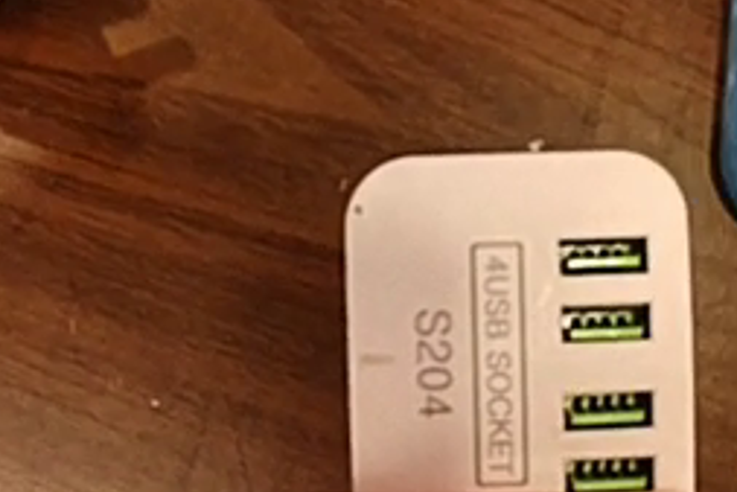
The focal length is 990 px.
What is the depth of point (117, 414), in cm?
16.8
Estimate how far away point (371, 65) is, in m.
0.17
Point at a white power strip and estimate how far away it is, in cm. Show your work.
Position in the image: (519, 280)
Edges: (348, 323), (691, 323)
Apparent span = 691 - 348 = 343 px
Real span ≈ 4.8 cm
Depth = focal length * real span / apparent span = 990 * 4.8 / 343 = 13.9 cm
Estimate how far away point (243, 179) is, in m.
0.17
